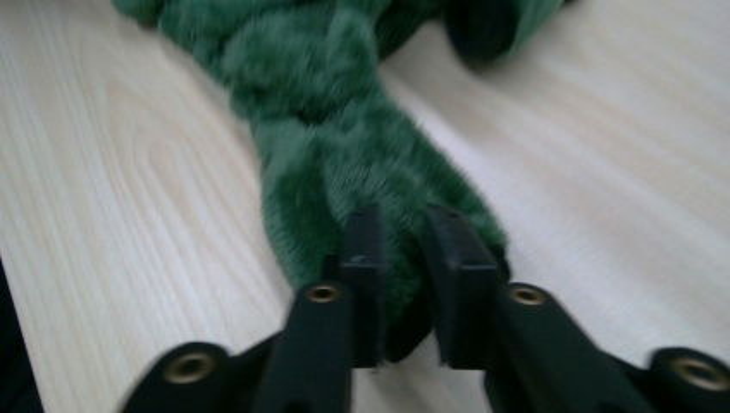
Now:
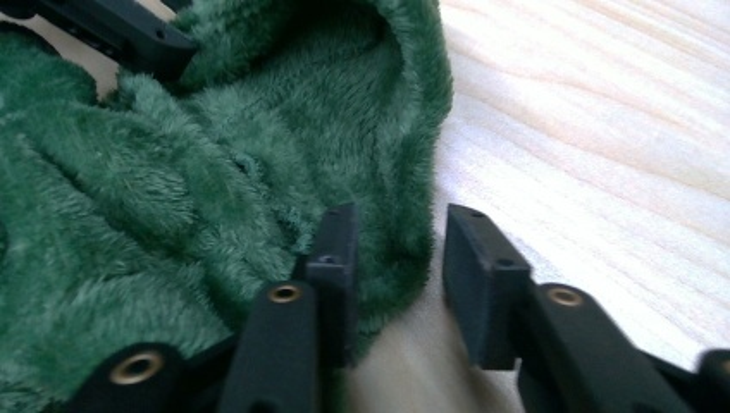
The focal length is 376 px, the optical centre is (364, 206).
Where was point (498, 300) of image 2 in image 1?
on the gripper
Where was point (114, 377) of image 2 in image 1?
on the gripper
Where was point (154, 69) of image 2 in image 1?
out of view
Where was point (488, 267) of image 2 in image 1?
on the gripper
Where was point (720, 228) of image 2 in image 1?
out of view
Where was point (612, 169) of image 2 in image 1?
out of view
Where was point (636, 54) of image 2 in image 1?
out of view
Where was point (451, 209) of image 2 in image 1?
on the gripper
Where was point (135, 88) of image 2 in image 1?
out of view
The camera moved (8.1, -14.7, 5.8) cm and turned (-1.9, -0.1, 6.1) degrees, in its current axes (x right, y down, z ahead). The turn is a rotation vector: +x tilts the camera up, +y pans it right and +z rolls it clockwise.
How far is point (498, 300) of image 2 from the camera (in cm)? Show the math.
In image 1: it moves with the camera, so can't triangulate
Depth by eye ~ 6.8 cm
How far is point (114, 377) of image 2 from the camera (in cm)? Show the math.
In image 1: it moves with the camera, so can't triangulate
Depth by eye ~ 5.1 cm
